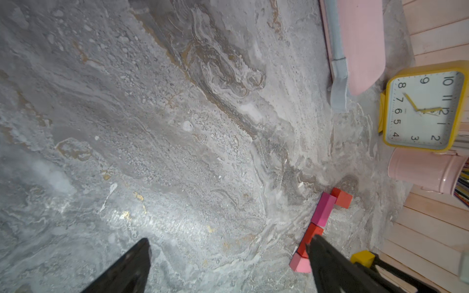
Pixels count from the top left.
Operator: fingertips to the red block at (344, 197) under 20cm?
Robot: No.
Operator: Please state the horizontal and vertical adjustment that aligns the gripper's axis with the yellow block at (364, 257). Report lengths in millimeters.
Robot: The gripper should go 204mm to the right and 163mm down.
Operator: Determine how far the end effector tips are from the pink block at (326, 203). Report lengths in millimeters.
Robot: Looks like 282mm.
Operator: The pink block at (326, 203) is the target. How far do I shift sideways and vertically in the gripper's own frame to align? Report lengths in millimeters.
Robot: The sideways and vertical offset from the gripper's axis to the pink block at (326, 203) is 180mm to the right and 135mm down.
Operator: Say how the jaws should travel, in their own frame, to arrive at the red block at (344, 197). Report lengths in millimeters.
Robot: The TCP reaches the red block at (344, 197) after a tool-frame translation of 234mm to the right, 146mm down and 197mm forward.
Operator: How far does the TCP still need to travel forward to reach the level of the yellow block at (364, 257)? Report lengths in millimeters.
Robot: Roughly 91mm ahead of the tips.
